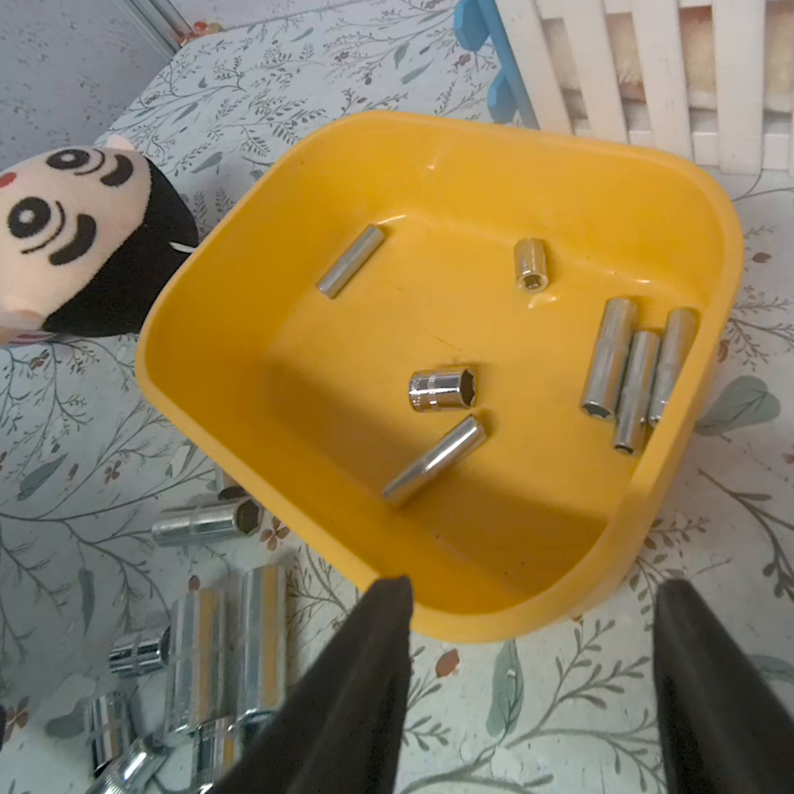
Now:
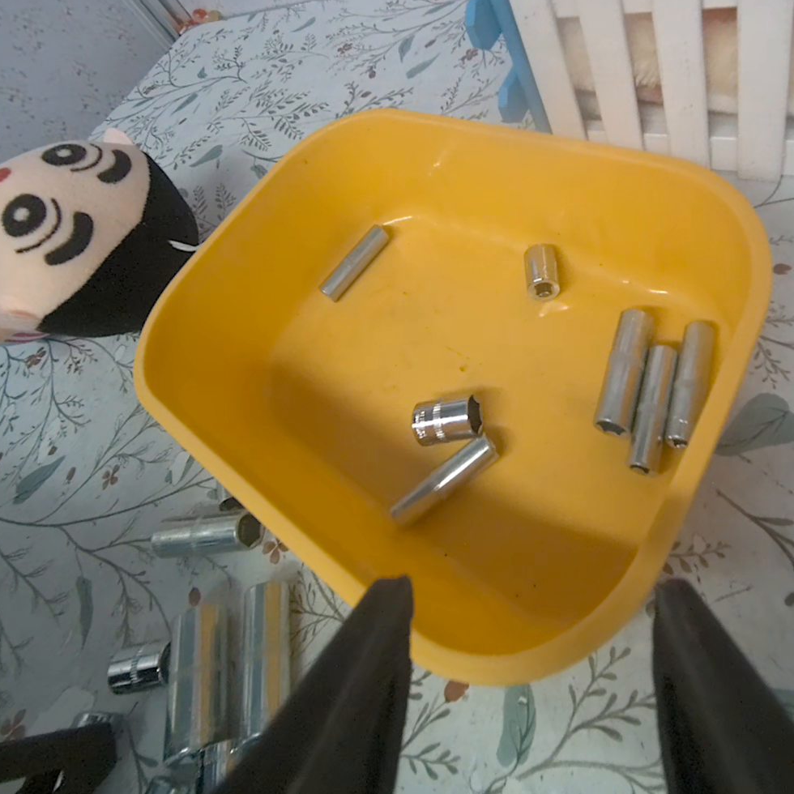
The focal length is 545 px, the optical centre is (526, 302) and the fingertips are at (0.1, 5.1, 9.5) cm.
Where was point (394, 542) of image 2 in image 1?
[386, 524]
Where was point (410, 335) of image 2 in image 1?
[404, 329]
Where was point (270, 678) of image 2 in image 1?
[266, 657]
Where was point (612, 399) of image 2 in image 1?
[598, 383]
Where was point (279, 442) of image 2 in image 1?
[276, 433]
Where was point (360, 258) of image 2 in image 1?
[356, 256]
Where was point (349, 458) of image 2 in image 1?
[344, 446]
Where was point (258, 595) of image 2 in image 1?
[255, 578]
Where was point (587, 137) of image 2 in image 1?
[574, 134]
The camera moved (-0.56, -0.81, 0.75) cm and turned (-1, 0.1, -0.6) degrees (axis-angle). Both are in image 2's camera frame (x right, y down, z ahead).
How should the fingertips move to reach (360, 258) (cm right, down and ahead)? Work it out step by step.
Match in image 1: (356, 256)
Lens distortion: small
With the camera's turn undone = (356, 256) rotated by (1, -0.1, 0.6) degrees = (355, 245)
Parallax in y = 245 − 258 = -13 px
Pixels from centre = 245 − 302 = -57 px
Depth = (focal length × move down − pixels from centre × move ahead) ÷ parallax = (545 × (-0.81) − (-57) × 0.75) ÷ (-13) = (-441.45 − (-42.75)) ÷ (-13) = -398.7 ÷ (-13) = 30.7 cm
Right of the camera ≈ -9.4 cm
Down from the camera ≈ -2.3 cm
From the fingertips = (right, down, depth) − fingertips = (-9.4, -2.3, 30.7) − (0.1, 5.1, 9.5) = (-9.5, -7.4, 21.2) cm
Between the fingers? no
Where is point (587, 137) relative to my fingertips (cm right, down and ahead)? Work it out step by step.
Match in image 1: (574, 134)
Lens distortion: small, but non-square pixels can throw off triangulation
Depth by eye ≈ 28.7 cm
Right of the camera ≈ 3.2 cm
Down from the camera ≈ -8.1 cm
From the fingertips = (right, down, depth) − fingertips = (3.2, -8.1, 28.7) − (0.1, 5.1, 9.5) = (3.1, -13.2, 19.2) cm
Between the fingers? no
